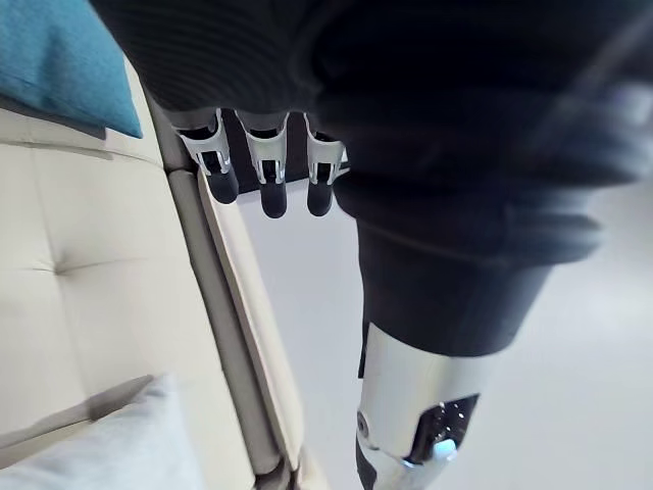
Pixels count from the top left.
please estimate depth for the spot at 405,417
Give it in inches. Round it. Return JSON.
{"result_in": 4}

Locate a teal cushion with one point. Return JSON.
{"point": [61, 61]}

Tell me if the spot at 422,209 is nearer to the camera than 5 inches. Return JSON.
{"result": true}

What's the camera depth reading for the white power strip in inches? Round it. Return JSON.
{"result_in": null}

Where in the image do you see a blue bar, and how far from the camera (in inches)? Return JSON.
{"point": null, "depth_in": null}

